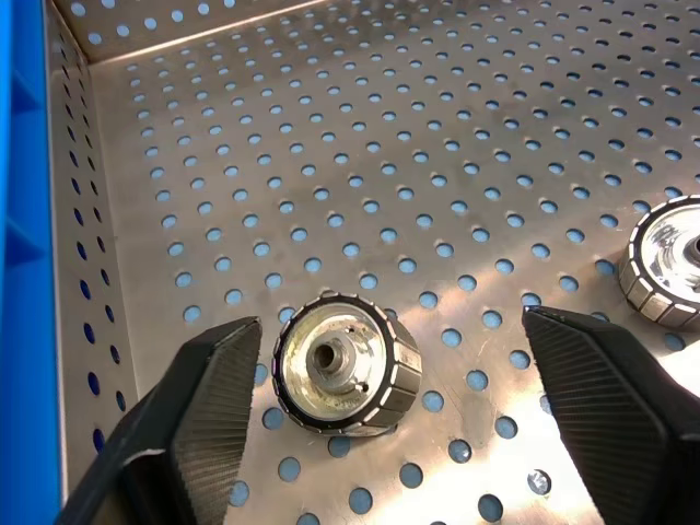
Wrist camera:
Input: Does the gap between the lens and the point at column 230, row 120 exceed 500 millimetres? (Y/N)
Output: N.
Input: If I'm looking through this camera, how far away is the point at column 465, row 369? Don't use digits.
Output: One hundred forty-three millimetres.
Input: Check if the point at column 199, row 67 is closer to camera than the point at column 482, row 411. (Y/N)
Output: N.
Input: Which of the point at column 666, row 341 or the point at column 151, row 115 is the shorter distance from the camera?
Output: The point at column 666, row 341.
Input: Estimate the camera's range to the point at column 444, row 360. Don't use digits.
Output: One hundred forty-five millimetres.
